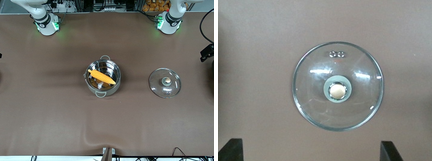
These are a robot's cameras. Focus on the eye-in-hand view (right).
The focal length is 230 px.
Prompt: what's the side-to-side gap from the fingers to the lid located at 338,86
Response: 3.8 cm right to line up with the lid located at 338,86.

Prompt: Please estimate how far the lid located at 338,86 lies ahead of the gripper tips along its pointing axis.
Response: That'd be 40.1 cm.

